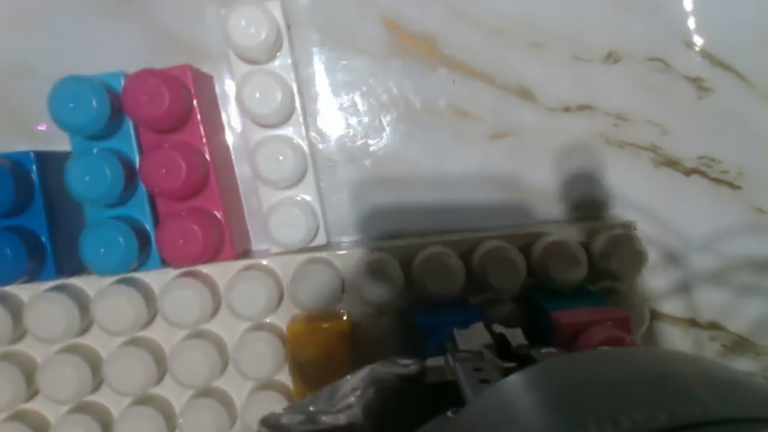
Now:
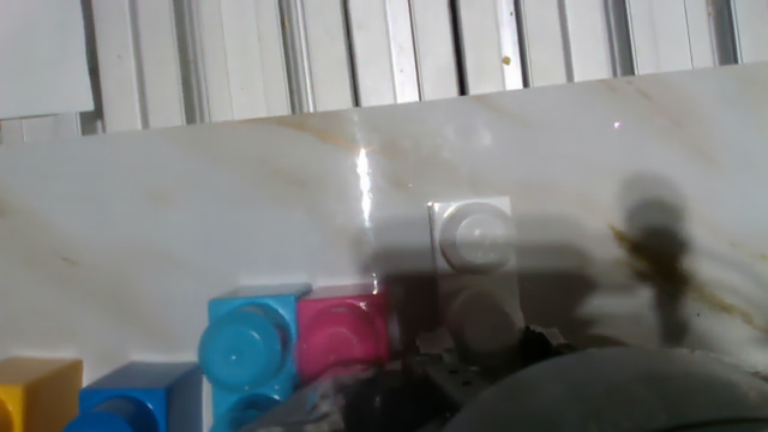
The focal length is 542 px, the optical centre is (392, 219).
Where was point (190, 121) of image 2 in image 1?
out of view
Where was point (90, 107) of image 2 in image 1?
out of view
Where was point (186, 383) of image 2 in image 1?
[58, 157]
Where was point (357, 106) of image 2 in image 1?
out of view
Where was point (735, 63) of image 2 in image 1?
out of view
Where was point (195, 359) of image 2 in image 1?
[68, 148]
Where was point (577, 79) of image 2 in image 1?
out of view
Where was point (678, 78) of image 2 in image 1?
out of view
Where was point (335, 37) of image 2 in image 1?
out of view
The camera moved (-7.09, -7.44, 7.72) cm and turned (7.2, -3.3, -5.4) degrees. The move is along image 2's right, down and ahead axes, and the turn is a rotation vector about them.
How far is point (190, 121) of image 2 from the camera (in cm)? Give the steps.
In image 1: out of view, so can't triangulate
Depth ≈ 23.2 cm
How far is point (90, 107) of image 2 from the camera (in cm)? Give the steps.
In image 1: out of view, so can't triangulate
Depth ≈ 23.1 cm
